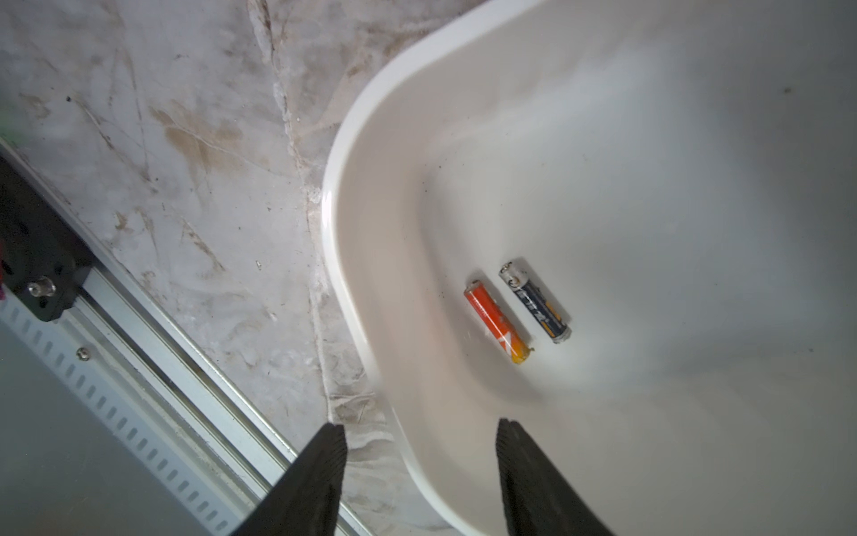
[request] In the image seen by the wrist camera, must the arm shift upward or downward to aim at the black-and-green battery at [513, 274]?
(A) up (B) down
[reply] (A)
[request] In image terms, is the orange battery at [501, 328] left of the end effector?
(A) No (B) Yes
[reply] (A)
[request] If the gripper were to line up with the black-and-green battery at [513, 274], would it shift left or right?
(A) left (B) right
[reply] (B)
